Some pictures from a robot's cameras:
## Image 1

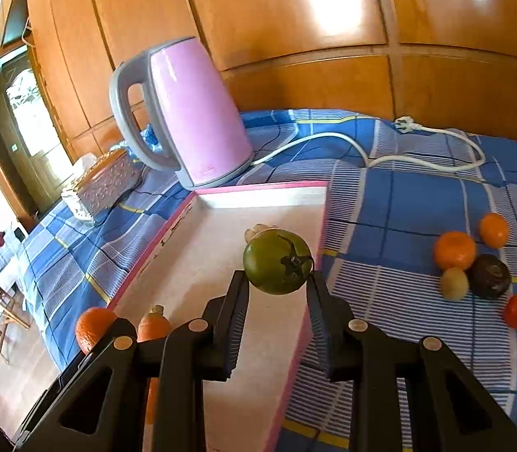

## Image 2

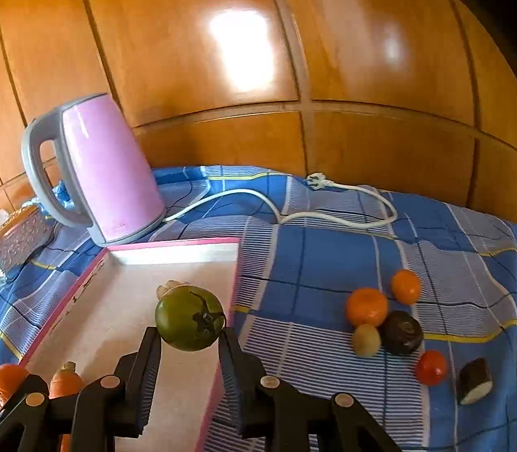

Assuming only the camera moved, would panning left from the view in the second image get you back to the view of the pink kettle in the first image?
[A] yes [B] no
[A]
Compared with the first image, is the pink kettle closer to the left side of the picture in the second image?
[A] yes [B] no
[A]
